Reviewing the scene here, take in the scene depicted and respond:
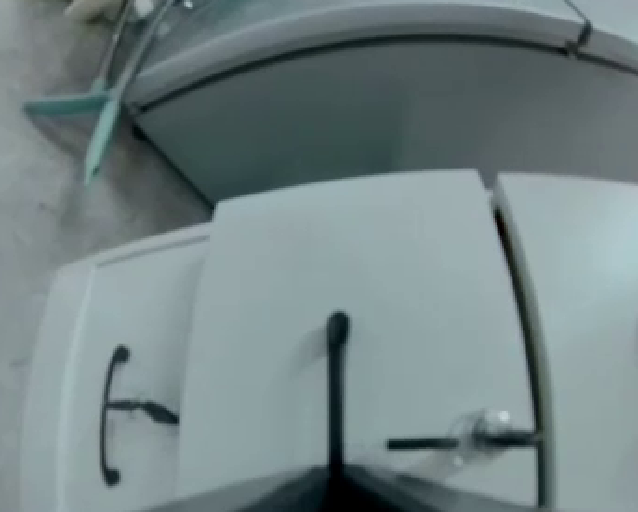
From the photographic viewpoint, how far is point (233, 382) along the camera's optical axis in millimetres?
126

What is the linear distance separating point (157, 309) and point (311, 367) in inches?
6.57

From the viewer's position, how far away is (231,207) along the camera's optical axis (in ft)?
0.619

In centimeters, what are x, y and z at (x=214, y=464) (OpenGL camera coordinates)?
(-5.3, -9.7, -10.6)

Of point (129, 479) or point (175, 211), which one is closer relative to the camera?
point (129, 479)

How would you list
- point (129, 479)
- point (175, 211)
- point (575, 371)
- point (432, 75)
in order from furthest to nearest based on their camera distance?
point (175, 211) → point (432, 75) → point (129, 479) → point (575, 371)

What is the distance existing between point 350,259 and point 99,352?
0.817 feet

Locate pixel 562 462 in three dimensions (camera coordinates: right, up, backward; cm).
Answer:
(10.9, -8.3, -7.5)

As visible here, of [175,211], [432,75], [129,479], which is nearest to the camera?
[129,479]

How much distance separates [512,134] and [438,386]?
0.475 meters

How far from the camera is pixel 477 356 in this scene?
0.351ft

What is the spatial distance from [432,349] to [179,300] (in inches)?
7.68

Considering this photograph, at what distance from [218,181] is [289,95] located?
22.7 centimetres

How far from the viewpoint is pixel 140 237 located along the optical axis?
42.8cm

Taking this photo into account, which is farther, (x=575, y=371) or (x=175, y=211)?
(x=175, y=211)

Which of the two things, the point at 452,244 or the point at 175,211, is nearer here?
the point at 452,244

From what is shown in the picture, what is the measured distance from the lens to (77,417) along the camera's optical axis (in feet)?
0.624

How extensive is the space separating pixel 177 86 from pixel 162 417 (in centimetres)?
41.4

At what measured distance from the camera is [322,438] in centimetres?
10.3

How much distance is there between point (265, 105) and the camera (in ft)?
1.313

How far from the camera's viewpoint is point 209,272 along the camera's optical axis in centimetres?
16.5

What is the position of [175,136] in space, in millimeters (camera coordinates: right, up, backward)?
(-230, 202, -439)

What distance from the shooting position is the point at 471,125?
406mm
